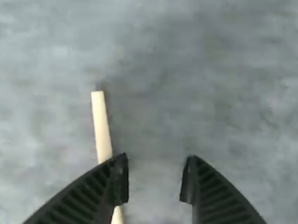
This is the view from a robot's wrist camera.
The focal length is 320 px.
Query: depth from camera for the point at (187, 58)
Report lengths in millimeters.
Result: ~121 millimeters
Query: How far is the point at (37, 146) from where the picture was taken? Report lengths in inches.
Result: ~5.0 inches
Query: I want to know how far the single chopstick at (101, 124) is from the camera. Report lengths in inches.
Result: ~4.9 inches
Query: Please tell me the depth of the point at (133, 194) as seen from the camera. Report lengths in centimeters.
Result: ~13.0 centimeters
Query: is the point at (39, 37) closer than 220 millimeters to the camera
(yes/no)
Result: yes
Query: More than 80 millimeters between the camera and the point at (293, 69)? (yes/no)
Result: yes
